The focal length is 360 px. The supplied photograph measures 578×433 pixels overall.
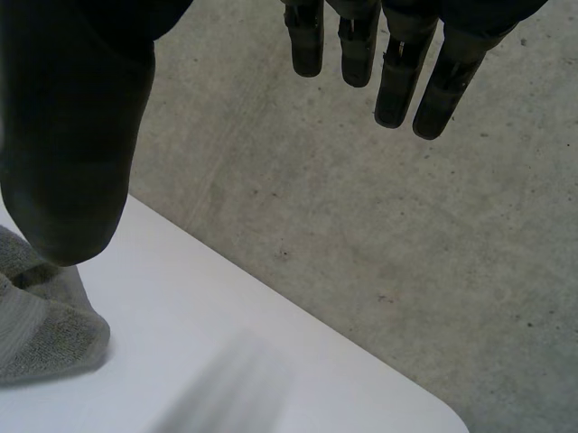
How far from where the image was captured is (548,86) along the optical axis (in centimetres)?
56.2

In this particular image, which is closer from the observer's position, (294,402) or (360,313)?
(294,402)

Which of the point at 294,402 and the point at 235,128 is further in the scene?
the point at 235,128

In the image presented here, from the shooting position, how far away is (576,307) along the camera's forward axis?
59.0 centimetres

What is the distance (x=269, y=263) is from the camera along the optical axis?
28.28 inches

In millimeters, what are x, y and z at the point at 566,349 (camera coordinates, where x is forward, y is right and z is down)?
(602, 480, 233)

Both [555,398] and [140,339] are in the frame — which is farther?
[555,398]

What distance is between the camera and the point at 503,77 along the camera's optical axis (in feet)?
1.89

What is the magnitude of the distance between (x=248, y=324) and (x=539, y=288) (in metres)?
0.50

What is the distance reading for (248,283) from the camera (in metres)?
0.69

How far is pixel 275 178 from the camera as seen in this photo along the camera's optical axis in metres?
0.69

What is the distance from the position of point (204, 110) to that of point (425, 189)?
44.9 centimetres

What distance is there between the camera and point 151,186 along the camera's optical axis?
76.1 cm

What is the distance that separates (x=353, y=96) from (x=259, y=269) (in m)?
0.38

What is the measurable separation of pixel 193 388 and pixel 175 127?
512mm

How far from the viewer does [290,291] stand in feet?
2.34

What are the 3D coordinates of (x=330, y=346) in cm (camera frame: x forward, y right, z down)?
(62.9, 8.0, 23.6)

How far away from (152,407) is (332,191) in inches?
17.73

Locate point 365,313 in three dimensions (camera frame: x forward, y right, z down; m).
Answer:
(0.683, 0.153, 0.192)

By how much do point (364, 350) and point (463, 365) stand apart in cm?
18.0

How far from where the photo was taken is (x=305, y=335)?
625 millimetres
